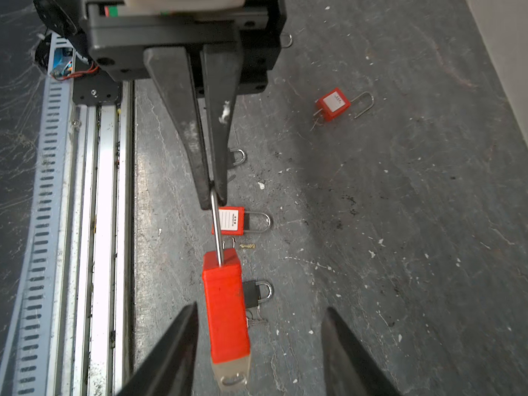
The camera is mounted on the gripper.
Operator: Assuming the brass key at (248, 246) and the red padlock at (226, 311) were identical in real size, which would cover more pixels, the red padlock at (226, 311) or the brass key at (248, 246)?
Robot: the red padlock
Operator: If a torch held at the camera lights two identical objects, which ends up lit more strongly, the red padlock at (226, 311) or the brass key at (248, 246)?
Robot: the red padlock
